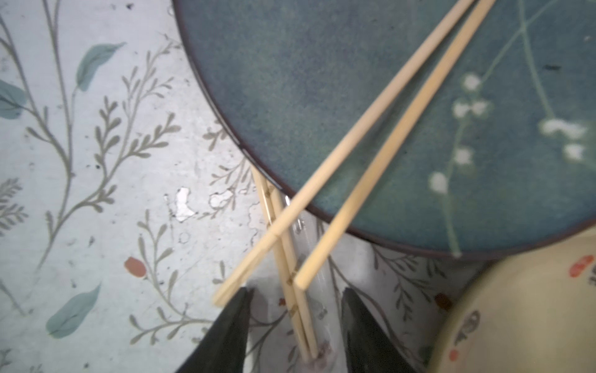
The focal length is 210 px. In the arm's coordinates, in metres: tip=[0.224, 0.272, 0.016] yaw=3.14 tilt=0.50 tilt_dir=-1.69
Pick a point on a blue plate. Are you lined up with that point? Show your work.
Blue plate: at (487, 184)
Where the gripper would land: (296, 296)
Gap right in the image ≈ 0.078 m
Gap up in the image ≈ 0.050 m
Image right, in the arm's axes = (cos(yaw), sin(yaw)) = (cos(3.14), sin(3.14)) = (-1.000, 0.002)
Image up, in the arm's axes = (-sin(yaw), cos(yaw)) = (-0.002, -1.000)
Move = gap right × image right + gap up × image up = 0.078 × (-1.000, 0.002) + 0.050 × (-0.002, -1.000) = (-0.078, -0.050) m
New position = tip + move = (0.224, 0.272) + (-0.078, -0.050) = (0.146, 0.222) m
Distance to move = √((-0.078)² + (-0.050)²) = 0.093 m
Lined up (within 0.02 m)? 0.093 ≥ 0.02, so no
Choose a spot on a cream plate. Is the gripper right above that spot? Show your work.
Cream plate: at (520, 324)
Where the gripper would land: (296, 296)
Gap right in the image ≈ 0.109 m
Gap up in the image ≈ -0.012 m
Image right, in the arm's axes = (cos(yaw), sin(yaw)) = (cos(3.14), sin(3.14)) = (-1.000, 0.002)
Image up, in the arm's axes = (-sin(yaw), cos(yaw)) = (-0.002, -1.000)
Move = gap right × image right + gap up × image up = 0.109 × (-1.000, 0.002) + (-0.012) × (-0.002, -1.000) = (-0.109, 0.012) m
New position = tip + move = (0.224, 0.272) + (-0.109, 0.012) = (0.115, 0.284) m
Distance to move = √((-0.109)² + 0.012²) = 0.110 m
Lined up (within 0.02 m)? 0.110 ≥ 0.02, so no
